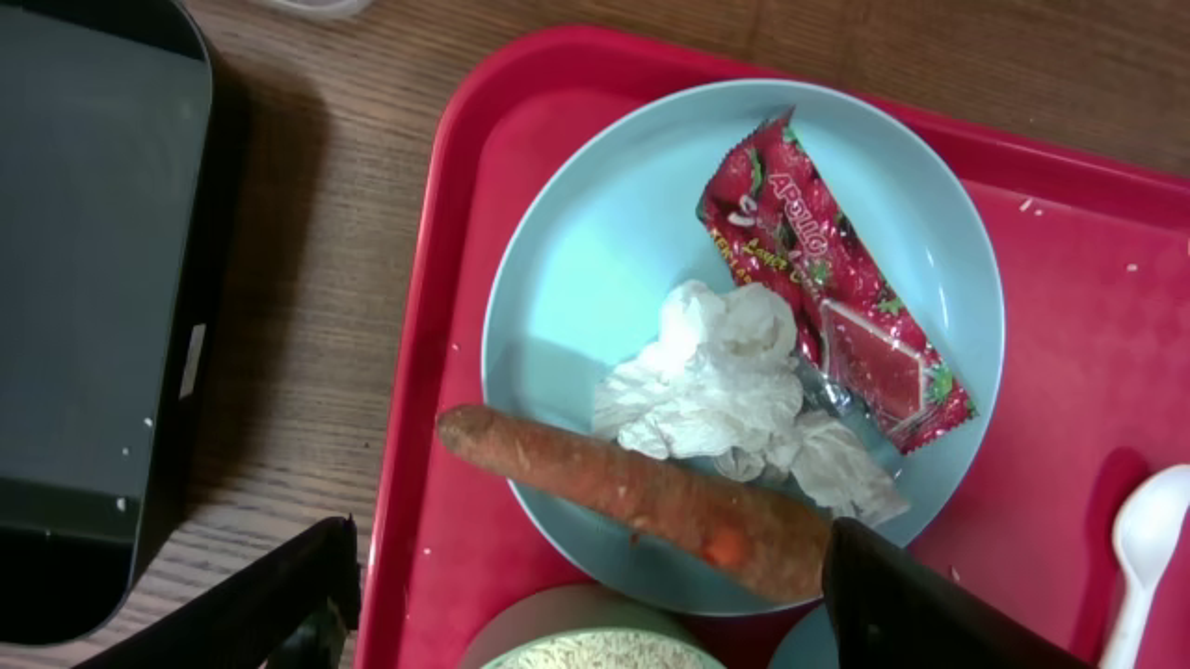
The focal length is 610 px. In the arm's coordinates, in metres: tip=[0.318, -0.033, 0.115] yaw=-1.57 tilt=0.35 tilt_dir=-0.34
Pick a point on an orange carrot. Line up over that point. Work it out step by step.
Orange carrot: at (753, 532)
Spot straight below the gripper: (551, 390)
Error right in the picture: about 0.064 m
Error up in the picture: about -0.040 m
Picture right, in the arm's axes = (cos(yaw), sin(yaw)) = (cos(-1.57), sin(-1.57)) = (0.001, -1.000)
Picture up, in the arm's axes = (-sin(yaw), cos(yaw)) = (1.000, 0.001)
Move = error right * picture right + error up * picture up = 0.064 * (0.001, -1.000) + (-0.040) * (1.000, 0.001) = (-0.040, -0.064) m
New position = tip + move = (0.318, -0.033) + (-0.040, -0.064) = (0.278, -0.097) m
Length of the move = sqrt((-0.040)^2 + (-0.064)^2) = 0.075 m
Lined up already (within 0.02 m)? 0.075 >= 0.02, so no
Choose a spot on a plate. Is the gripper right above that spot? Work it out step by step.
Plate: at (608, 242)
Spot straight below the gripper: (551, 390)
Error right in the picture: about 0.020 m
Error up in the picture: about 0.052 m
Picture right, in the arm's axes = (cos(yaw), sin(yaw)) = (cos(-1.57), sin(-1.57)) = (0.001, -1.000)
Picture up, in the arm's axes = (-sin(yaw), cos(yaw)) = (1.000, 0.001)
Move = error right * picture right + error up * picture up = 0.020 * (0.001, -1.000) + 0.052 * (1.000, 0.001) = (0.052, -0.020) m
New position = tip + move = (0.318, -0.033) + (0.052, -0.020) = (0.370, -0.053) m
Length of the move = sqrt(0.052^2 + (-0.020)^2) = 0.056 m
Lined up (within 0.02 m)? 0.056 >= 0.02, so no
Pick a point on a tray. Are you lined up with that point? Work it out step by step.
Tray: at (1084, 214)
Spot straight below the gripper: (551, 390)
Error right in the picture: about 0.208 m
Error up in the picture: about 0.066 m
Picture right, in the arm's axes = (cos(yaw), sin(yaw)) = (cos(-1.57), sin(-1.57)) = (0.001, -1.000)
Picture up, in the arm's axes = (-sin(yaw), cos(yaw)) = (1.000, 0.001)
Move = error right * picture right + error up * picture up = 0.208 * (0.001, -1.000) + 0.066 * (1.000, 0.001) = (0.066, -0.208) m
New position = tip + move = (0.318, -0.033) + (0.066, -0.208) = (0.384, -0.241) m
Length of the move = sqrt(0.066^2 + (-0.208)^2) = 0.218 m
Lined up (within 0.02 m)? 0.218 >= 0.02, so no
